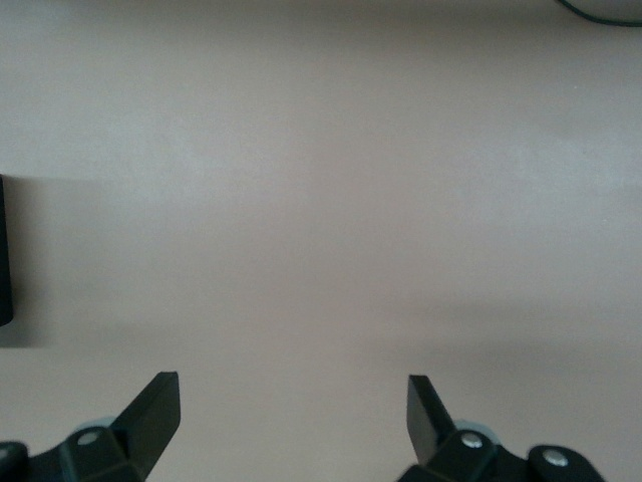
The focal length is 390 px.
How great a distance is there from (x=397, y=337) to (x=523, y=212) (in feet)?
0.84

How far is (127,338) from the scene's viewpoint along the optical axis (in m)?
0.58

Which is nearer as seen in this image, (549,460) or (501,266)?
(549,460)

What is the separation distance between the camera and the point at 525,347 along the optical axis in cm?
56.9

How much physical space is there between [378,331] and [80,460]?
0.50 metres

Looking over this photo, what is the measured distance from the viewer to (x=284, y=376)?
578 mm

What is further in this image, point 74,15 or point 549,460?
point 74,15

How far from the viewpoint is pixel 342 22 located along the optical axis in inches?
21.20

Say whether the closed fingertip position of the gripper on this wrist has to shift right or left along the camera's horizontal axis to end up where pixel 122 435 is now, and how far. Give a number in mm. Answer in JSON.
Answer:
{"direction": "left", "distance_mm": 49}

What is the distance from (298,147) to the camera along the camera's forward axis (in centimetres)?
55.3

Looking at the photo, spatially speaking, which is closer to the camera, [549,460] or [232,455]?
[549,460]

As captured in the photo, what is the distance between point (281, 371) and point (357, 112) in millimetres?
392

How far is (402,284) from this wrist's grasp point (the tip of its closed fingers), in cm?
42.1

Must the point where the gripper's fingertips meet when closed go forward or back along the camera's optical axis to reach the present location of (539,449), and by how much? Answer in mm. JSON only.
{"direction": "back", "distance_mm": 63}

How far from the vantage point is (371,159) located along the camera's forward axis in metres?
0.55

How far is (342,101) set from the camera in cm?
54.7

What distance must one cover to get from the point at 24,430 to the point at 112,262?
0.30m

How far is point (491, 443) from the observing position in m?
0.10

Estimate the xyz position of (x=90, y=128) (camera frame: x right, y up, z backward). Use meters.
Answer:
(-0.336, 0.165, -0.556)

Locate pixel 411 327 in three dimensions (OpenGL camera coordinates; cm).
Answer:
(12.9, -12.5, -57.0)

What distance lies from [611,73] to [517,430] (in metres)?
0.53

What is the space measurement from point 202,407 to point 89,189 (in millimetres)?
363

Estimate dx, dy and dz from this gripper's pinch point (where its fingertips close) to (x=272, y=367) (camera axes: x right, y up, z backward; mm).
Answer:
(-66, -126, -414)

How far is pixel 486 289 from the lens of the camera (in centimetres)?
56.4

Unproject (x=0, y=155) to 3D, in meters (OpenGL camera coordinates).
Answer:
(-0.471, 0.127, -0.561)
